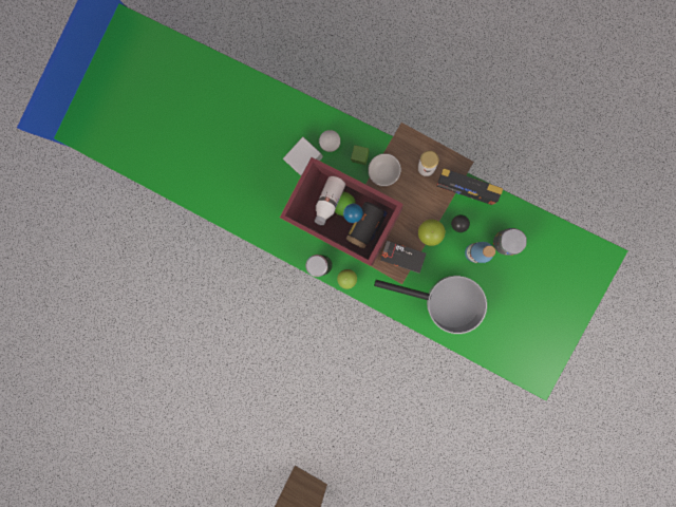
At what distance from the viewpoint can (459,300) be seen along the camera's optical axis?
148.8 centimetres

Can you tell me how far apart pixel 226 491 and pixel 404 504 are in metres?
0.889

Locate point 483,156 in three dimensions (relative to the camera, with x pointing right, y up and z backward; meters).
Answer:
(0.696, 0.463, -2.275)

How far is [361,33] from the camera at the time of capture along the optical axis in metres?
2.351

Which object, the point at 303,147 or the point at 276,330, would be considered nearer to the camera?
the point at 303,147

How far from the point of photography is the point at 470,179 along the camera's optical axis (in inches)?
55.09

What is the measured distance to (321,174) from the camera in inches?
60.83

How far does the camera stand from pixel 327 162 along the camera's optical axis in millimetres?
1547

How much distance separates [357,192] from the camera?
1.531 m

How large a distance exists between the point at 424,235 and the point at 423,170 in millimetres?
195

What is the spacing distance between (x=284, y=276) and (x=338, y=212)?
0.971 m

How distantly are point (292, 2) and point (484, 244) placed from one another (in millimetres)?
1757

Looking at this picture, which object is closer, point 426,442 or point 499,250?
point 499,250

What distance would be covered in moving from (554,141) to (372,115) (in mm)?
868

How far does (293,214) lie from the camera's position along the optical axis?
1.472m

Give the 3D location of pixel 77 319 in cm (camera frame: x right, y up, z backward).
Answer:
(-137.5, -34.9, -250.7)

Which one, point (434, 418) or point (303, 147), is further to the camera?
point (434, 418)

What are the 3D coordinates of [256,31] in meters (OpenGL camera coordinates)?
(-0.416, 1.131, -2.414)

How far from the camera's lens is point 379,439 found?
2315 millimetres

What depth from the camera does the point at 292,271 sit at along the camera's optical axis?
2.376 m

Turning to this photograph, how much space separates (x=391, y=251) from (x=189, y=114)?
32.51 inches
